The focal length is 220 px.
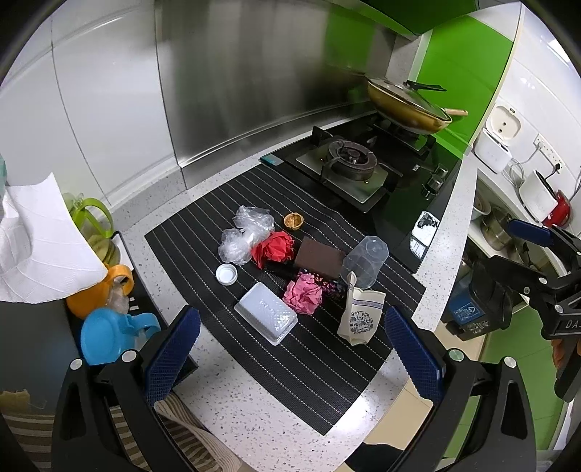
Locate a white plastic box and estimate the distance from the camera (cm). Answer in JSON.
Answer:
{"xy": [264, 318], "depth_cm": 26.3}

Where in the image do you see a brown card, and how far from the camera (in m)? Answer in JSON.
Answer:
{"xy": [320, 257], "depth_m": 0.334}

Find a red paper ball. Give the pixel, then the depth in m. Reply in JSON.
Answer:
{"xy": [274, 249], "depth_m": 0.310}

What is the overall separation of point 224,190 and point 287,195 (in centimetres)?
13.1

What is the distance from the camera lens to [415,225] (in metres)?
0.43

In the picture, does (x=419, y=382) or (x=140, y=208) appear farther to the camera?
(x=140, y=208)

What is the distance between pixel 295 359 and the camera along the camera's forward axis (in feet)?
0.90

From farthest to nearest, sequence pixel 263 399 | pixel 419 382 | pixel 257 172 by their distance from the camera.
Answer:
pixel 257 172 → pixel 263 399 → pixel 419 382

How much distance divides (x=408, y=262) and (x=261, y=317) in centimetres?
28.2

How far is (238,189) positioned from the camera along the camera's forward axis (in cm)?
43.6

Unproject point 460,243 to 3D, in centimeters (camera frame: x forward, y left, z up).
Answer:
(43.2, -40.9, 0.6)

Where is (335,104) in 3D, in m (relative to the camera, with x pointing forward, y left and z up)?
(0.611, -0.139, 0.461)

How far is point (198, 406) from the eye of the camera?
0.720ft

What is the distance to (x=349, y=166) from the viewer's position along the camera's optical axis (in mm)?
448

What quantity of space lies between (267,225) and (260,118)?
28.7 centimetres

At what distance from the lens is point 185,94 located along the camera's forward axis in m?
0.28

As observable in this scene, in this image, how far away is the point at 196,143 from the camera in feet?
1.24

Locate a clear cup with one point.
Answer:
(365, 260)

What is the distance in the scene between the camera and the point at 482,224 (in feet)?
3.26

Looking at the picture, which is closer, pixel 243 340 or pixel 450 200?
pixel 243 340

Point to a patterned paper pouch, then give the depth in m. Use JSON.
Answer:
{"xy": [359, 316], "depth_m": 0.305}

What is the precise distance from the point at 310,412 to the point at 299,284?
0.18 meters

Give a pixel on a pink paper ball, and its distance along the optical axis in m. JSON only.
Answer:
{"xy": [303, 297], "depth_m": 0.295}
